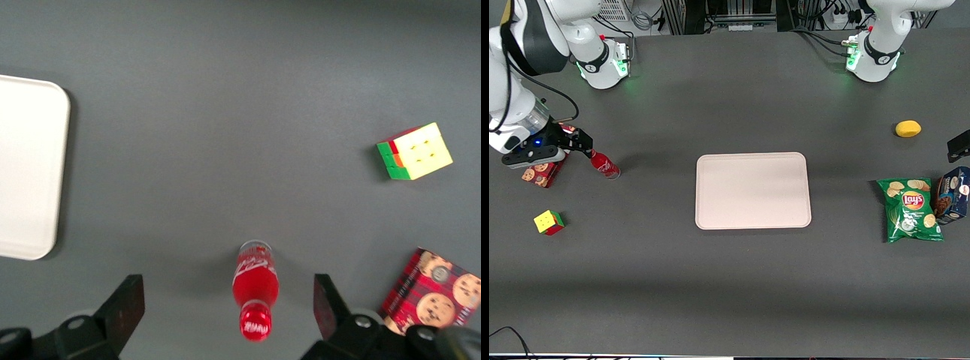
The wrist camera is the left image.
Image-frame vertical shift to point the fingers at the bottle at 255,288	Down.
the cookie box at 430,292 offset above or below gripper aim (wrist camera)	Down: 5.0 inches.
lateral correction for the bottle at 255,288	Right.
